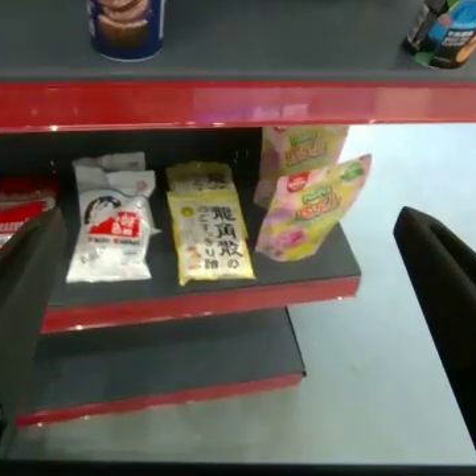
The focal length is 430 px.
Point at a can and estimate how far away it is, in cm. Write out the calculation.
Pixel: (126, 20)
Edge pixels: (90, 30), (163, 30)
Size in the image = 163 - 90 = 73 px
Actual size ≈ 6.2 cm
Depth = focal length · actual size / size in the image = 430 · 6.2 / 73 = 36.5 cm
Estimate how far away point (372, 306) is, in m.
1.358
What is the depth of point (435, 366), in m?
1.274
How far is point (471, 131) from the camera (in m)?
1.858
